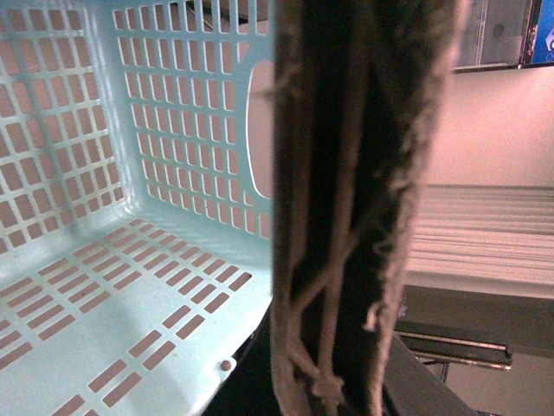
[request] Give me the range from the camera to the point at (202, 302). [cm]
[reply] Roughly 27.2 cm from the viewpoint.
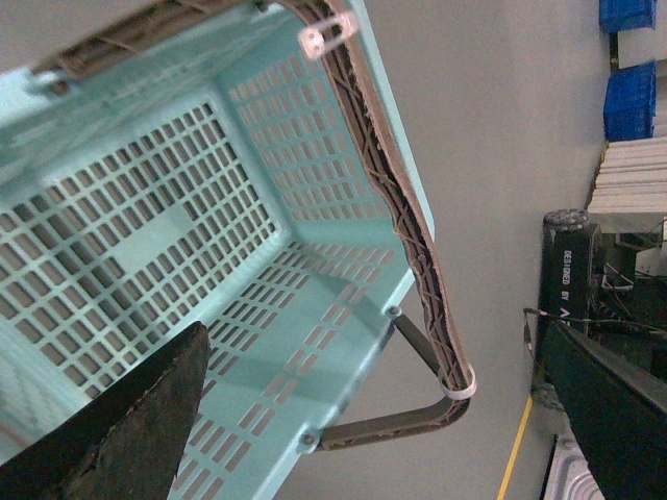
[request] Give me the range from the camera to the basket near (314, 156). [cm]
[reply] Roughly 45.5 cm from the viewpoint.
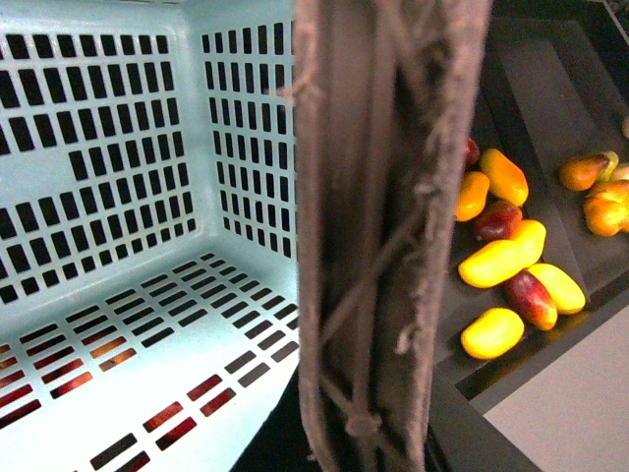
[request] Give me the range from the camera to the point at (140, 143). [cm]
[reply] Roughly 30.5 cm from the viewpoint.
